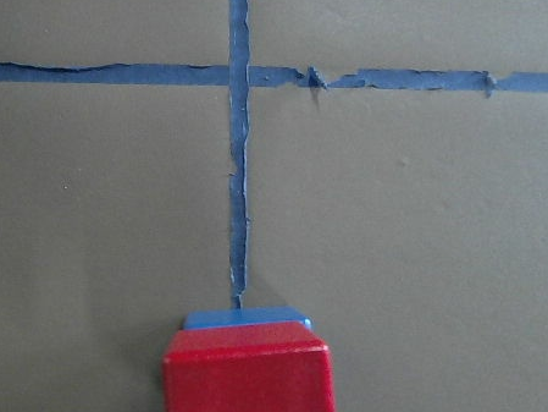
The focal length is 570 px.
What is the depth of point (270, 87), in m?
0.293
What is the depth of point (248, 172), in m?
0.288
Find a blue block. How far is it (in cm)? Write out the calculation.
Pixel: (210, 319)
Endpoints: (186, 318), (308, 318)
Size in pixels = 308 − 186 = 122 px
Real size ≈ 6.0 cm
Depth = focal length × real size / size in pixels = 570 × 6.0 / 122 = 28.0 cm
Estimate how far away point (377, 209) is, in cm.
29.3
